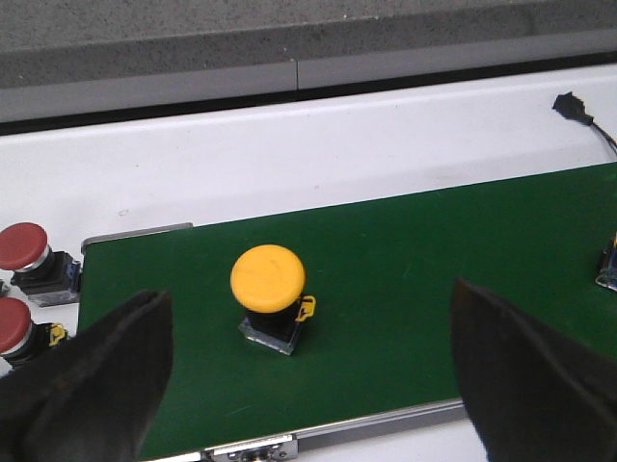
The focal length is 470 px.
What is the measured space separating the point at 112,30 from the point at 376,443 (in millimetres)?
404

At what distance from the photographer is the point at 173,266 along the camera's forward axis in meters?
0.328

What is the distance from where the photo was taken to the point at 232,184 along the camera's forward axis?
17.78 inches

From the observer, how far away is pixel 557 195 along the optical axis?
356mm

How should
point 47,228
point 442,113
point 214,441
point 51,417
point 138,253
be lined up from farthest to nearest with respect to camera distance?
point 442,113 → point 47,228 → point 138,253 → point 214,441 → point 51,417

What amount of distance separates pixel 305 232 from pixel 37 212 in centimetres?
26.3

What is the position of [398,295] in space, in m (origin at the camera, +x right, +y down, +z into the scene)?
(0.059, 0.057, 0.314)

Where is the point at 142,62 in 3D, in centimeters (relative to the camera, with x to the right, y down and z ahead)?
(-15.5, -13.7, 44.3)

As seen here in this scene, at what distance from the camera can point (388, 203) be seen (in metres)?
0.354

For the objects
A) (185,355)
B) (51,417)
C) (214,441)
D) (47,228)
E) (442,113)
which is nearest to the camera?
(51,417)

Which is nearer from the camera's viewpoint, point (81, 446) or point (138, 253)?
point (81, 446)

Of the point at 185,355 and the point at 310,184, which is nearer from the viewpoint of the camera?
the point at 185,355

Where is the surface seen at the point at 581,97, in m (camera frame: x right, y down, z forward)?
(0.290, -0.119, 0.508)

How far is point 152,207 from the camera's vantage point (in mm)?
437

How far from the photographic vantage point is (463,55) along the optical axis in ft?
1.656

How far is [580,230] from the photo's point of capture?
340 mm

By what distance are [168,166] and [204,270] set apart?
175 millimetres

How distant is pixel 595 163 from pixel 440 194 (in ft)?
0.672

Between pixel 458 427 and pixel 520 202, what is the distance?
16.7cm

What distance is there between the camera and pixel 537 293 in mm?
314

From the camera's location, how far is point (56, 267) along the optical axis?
360 mm

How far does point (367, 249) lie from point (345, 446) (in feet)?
0.443
